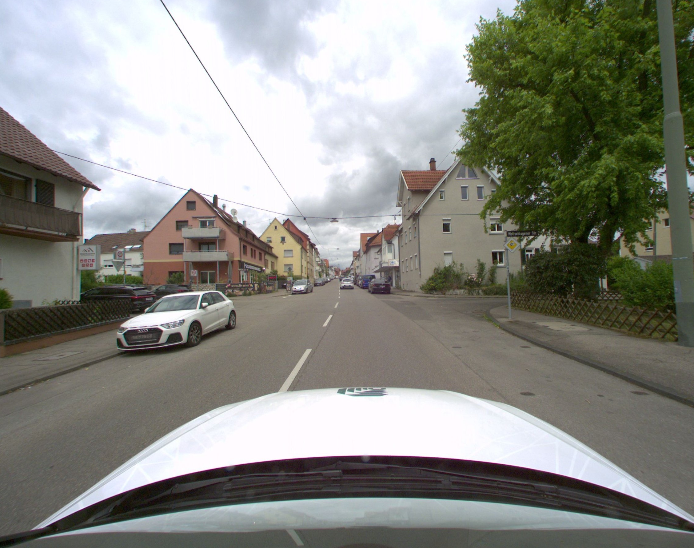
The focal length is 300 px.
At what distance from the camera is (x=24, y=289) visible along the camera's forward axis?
38.1ft

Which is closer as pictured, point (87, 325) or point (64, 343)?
point (64, 343)

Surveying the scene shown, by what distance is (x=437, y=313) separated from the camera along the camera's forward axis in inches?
488

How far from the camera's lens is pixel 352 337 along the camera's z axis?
7573mm

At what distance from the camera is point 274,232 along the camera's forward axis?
6037 centimetres

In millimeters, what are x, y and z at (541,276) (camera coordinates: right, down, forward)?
(7180, 86, 10696)

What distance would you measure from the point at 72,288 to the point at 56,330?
5.73 m

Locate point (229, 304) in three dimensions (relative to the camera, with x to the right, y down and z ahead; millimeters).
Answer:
(-3997, 1034, 10380)

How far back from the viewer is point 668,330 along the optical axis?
6.21 m

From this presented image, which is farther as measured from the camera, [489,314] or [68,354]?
[489,314]

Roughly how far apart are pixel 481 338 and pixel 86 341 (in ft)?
37.8

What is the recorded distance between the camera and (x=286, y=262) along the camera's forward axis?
6010 centimetres

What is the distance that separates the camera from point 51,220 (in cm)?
1172

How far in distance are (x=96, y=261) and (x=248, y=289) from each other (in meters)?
18.0

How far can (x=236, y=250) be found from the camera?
123 feet

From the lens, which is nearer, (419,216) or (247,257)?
(419,216)

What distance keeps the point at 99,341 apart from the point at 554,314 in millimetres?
14763

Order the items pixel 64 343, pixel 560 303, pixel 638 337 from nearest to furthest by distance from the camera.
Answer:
pixel 638 337 < pixel 64 343 < pixel 560 303

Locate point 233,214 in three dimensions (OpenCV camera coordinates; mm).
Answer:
(-16972, -8837, 45687)

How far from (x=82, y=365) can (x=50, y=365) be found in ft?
2.26

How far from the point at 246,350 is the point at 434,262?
21820mm

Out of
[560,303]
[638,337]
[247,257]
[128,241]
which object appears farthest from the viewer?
[128,241]

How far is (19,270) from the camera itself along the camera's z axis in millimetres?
11466
